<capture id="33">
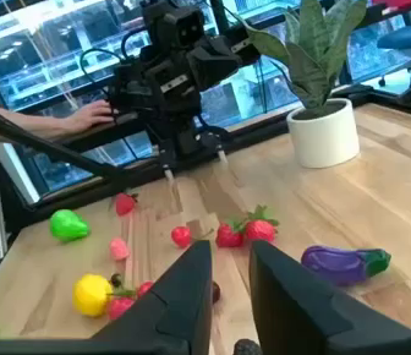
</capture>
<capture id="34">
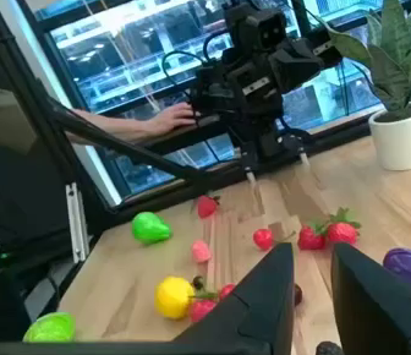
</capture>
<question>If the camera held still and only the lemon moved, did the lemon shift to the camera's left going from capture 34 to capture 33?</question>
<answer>Yes</answer>
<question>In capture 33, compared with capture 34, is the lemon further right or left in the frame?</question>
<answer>Left</answer>
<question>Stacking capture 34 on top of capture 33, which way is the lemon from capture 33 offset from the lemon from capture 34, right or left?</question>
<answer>Left</answer>
